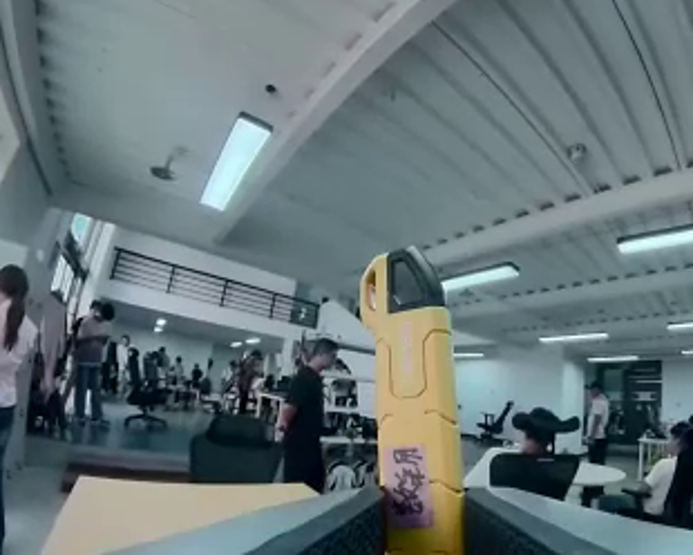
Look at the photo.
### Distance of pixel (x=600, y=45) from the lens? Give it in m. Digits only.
1.23

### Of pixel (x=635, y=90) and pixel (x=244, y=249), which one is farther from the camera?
pixel (x=244, y=249)

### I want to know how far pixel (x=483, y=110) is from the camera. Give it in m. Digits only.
1.85

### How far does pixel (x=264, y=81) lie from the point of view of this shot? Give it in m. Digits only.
1.97

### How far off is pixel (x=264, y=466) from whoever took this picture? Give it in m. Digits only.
1.75

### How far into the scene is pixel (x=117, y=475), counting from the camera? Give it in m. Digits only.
2.86

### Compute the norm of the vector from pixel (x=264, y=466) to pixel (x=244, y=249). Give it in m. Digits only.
2.94

